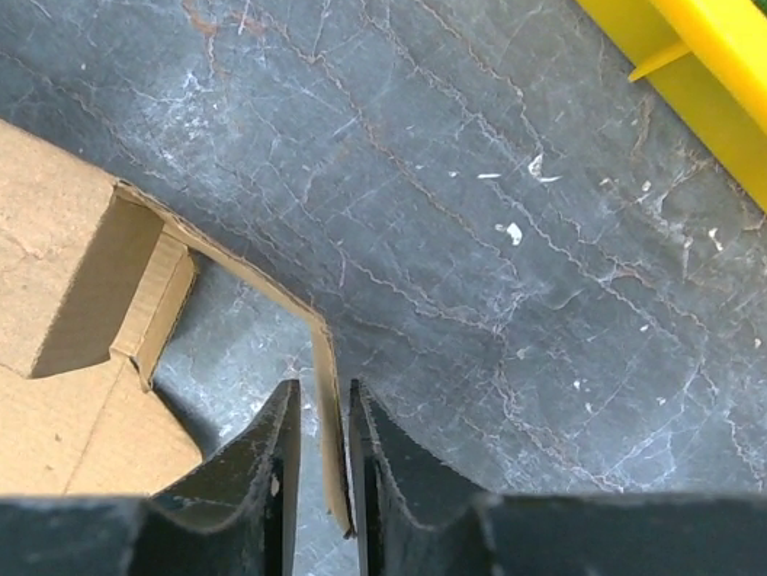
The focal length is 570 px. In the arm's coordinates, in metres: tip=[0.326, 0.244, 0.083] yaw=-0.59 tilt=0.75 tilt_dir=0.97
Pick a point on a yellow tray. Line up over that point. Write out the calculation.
Yellow tray: pixel (693, 34)
Where the gripper would land: (322, 353)
Error right in the picture ≈ 0.097 m
Error up in the picture ≈ 0.093 m
Picture right, in the arm's axes = (cos(yaw), sin(yaw)) = (cos(-0.59), sin(-0.59)) = (0.831, -0.556)
Picture up, in the arm's axes = (-sin(yaw), cos(yaw)) = (0.556, 0.831)
Move = error right × picture right + error up × picture up = 0.097 × (0.831, -0.556) + 0.093 × (0.556, 0.831) = (0.132, 0.023) m
New position = tip + move = (0.326, 0.244) + (0.132, 0.023) = (0.458, 0.267) m
Length of the move = √(0.132² + 0.023²) = 0.134 m
Lined up before moving (within 0.02 m)? 0.134 ≥ 0.02, so no
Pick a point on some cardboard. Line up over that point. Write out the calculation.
Cardboard: pixel (22, 265)
Where the gripper would land: (322, 353)
Error right in the picture ≈ -0.067 m
Error up in the picture ≈ 0.035 m
Picture right, in the arm's axes = (cos(yaw), sin(yaw)) = (cos(-0.59), sin(-0.59)) = (0.831, -0.556)
Picture up, in the arm's axes = (-sin(yaw), cos(yaw)) = (0.556, 0.831)
Move = error right × picture right + error up × picture up = -0.067 × (0.831, -0.556) + 0.035 × (0.556, 0.831) = (-0.036, 0.066) m
New position = tip + move = (0.326, 0.244) + (-0.036, 0.066) = (0.290, 0.310) m
Length of the move = √((-0.036)² + 0.066²) = 0.075 m
Lined up before moving (within 0.02 m)? 0.075 ≥ 0.02, so no
